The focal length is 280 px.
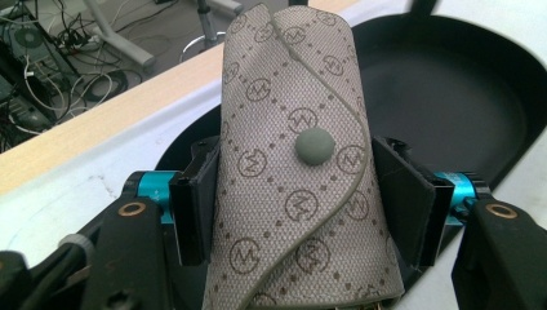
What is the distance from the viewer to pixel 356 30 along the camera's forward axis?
9.57 inches

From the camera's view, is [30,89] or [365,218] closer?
[365,218]

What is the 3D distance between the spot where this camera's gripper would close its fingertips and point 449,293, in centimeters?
11.0

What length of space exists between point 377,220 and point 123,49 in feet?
5.174

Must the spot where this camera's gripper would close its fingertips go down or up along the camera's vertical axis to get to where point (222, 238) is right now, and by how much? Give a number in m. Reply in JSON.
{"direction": "down", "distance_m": 0.017}

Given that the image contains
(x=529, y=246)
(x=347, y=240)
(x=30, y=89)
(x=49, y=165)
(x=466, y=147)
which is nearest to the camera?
(x=529, y=246)

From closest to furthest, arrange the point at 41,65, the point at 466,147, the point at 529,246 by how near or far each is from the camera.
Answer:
the point at 529,246
the point at 466,147
the point at 41,65

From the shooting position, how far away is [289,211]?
0.080m

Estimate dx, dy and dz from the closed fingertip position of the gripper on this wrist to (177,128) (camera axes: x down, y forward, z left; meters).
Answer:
(-0.029, 0.116, 0.089)

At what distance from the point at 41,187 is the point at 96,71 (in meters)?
1.407

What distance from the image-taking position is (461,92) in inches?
9.01

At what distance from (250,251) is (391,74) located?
0.225 meters

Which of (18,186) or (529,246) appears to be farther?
(18,186)

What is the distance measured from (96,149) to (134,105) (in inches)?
2.27

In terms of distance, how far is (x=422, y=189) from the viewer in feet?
0.239

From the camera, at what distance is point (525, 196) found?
0.173 meters

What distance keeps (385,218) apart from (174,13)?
187.9 centimetres

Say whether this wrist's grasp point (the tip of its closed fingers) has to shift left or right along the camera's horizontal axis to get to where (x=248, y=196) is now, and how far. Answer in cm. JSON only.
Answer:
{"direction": "left", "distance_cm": 1.7}

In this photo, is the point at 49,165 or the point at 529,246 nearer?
the point at 529,246

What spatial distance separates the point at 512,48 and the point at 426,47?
0.063m

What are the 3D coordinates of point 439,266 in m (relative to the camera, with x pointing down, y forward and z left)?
(0.061, 0.153, -0.091)

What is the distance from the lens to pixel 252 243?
0.078 metres

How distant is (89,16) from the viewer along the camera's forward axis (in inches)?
61.12

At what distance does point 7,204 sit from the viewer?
199 mm

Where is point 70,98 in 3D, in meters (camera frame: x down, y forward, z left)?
(-0.251, 1.238, 0.907)

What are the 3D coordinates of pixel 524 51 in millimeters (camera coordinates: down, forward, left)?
(-78, 208, -187)

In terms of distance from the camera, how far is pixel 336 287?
74 mm
